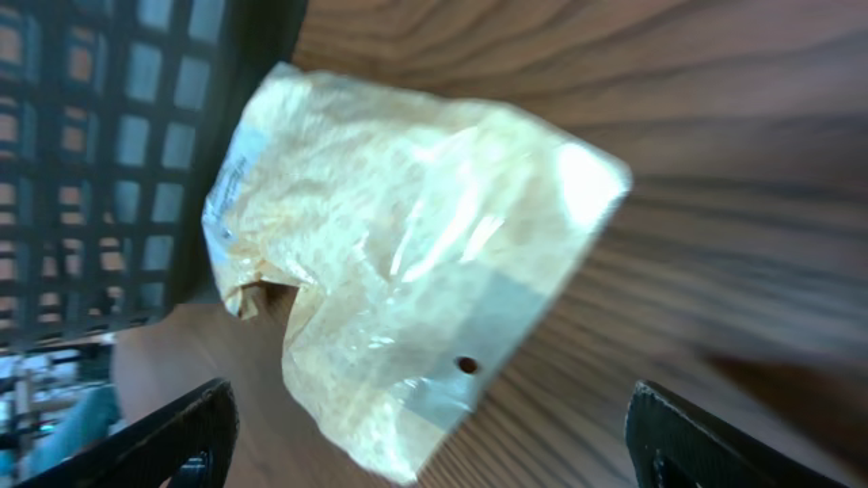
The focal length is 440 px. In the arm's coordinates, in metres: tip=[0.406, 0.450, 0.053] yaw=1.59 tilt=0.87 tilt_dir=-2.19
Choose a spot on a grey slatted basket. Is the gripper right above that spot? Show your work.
Grey slatted basket: at (130, 73)
Going straight down, the gripper lands at: (561, 360)
Error right in the picture: about -0.184 m
Error up in the picture: about 0.121 m
Picture right, in the arm's axes = (cos(yaw), sin(yaw)) = (cos(1.59), sin(1.59)) = (-0.019, 1.000)
Picture up, in the arm's axes = (-sin(yaw), cos(yaw)) = (-1.000, -0.019)
Move = error right * picture right + error up * picture up = -0.184 * (-0.019, 1.000) + 0.121 * (-1.000, -0.019) = (-0.118, -0.186) m
Goal = tip + move = (0.406, 0.450) + (-0.118, -0.186) = (0.288, 0.264) m
Length of the move = sqrt((-0.118)^2 + (-0.186)^2) = 0.220 m
Lined up (within 0.02 m)? 0.220 >= 0.02, so no
